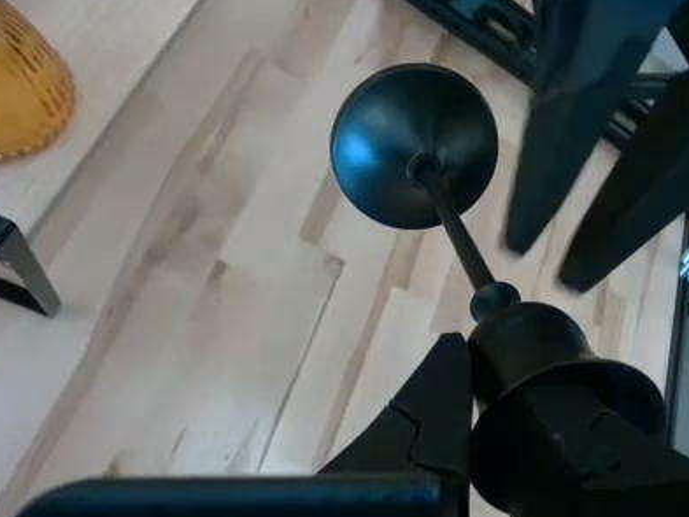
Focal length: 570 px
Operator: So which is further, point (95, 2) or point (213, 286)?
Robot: Point (213, 286)
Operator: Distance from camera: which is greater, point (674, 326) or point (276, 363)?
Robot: Point (674, 326)
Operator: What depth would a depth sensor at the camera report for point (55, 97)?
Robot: 26.2 centimeters
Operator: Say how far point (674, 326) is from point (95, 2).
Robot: 58.9 centimeters
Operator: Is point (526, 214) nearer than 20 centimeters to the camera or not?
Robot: Yes
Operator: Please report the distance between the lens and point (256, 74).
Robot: 48.0 centimeters
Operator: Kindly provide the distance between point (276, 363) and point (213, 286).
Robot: 7.1 centimeters
